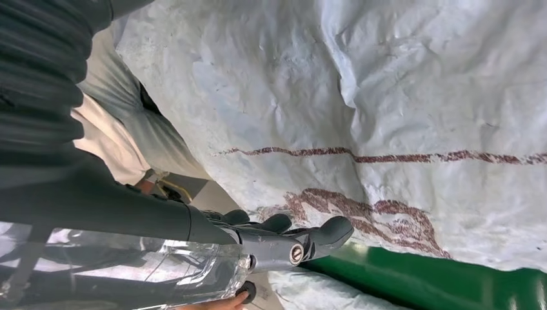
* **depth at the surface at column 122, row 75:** 82.3 centimetres
